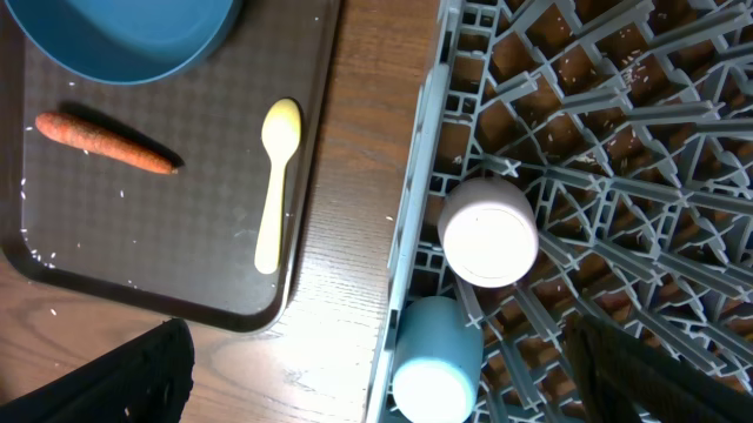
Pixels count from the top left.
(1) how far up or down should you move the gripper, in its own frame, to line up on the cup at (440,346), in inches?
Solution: Down: 5 in
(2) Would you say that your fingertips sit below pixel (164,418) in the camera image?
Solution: No
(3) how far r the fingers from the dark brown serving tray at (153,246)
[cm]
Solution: 35 cm
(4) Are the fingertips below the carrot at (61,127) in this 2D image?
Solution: Yes
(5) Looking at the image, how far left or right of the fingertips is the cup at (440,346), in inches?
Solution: Right: 2 in
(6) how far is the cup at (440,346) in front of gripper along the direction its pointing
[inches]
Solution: 5 in
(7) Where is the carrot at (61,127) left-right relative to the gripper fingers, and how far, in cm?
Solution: Left: 28 cm
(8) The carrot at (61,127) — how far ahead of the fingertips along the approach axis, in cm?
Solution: 26 cm
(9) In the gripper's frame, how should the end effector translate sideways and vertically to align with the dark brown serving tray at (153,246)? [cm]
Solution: Left: 22 cm, then down: 12 cm
